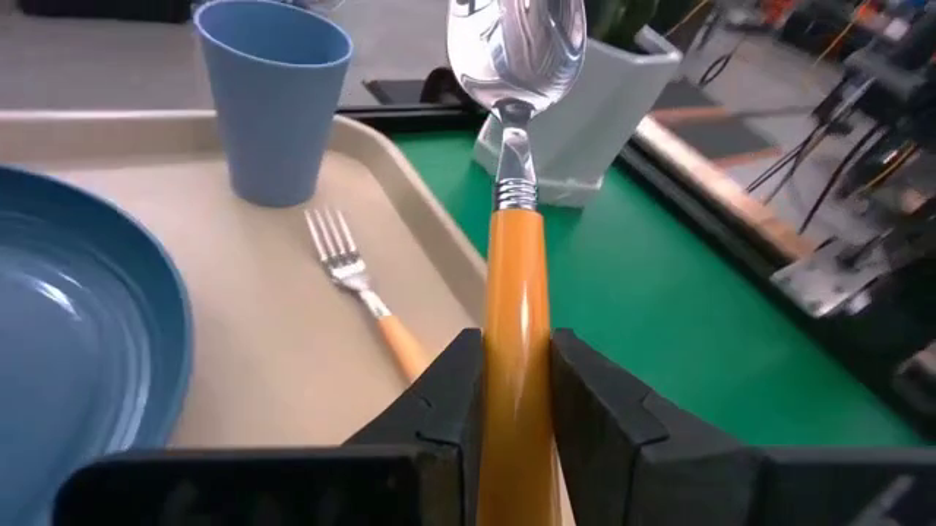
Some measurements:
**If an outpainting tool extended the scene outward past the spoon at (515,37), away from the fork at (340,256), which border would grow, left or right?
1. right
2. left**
1

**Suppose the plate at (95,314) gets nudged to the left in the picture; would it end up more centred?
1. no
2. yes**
1

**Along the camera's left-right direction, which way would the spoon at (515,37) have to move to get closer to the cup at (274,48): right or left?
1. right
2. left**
2

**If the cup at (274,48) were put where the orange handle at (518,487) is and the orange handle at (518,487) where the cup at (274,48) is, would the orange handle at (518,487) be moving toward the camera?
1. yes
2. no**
2

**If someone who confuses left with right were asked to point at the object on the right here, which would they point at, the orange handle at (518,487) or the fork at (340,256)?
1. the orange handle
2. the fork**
2

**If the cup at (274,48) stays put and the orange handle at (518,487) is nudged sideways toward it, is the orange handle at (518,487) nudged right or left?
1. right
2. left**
2

